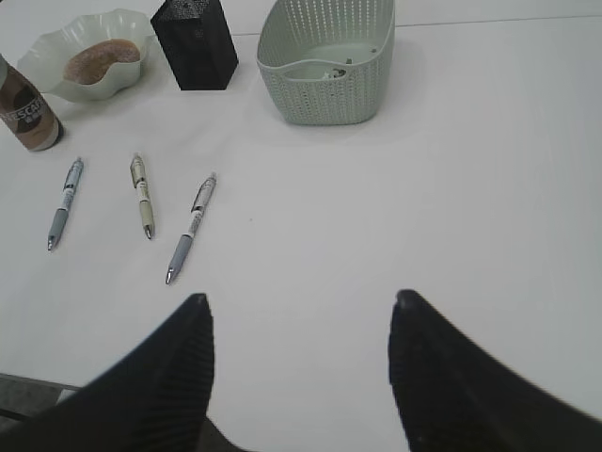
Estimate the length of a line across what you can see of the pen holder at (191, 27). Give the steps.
True size: about 9.3 cm
Edge pixels: (165, 54), (229, 33)
Size in pixels = sqrt((229 - 165)^2 + (54 - 33)^2) = 67 px
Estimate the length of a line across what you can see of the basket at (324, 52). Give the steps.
True size: about 15.2 cm
Edge pixels: (258, 62), (389, 62)
Size in pixels = 389 - 258 = 131 px
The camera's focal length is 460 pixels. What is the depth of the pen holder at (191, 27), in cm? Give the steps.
Depth = focal length * true size / size in pixels = 460 * 9.3 / 67 = 63.9 cm
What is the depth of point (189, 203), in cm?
52.8
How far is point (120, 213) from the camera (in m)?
0.537
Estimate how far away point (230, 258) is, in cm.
46.8
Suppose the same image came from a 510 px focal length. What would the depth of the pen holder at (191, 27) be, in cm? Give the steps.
Depth = focal length * true size / size in pixels = 510 * 9.3 / 67 = 70.8 cm
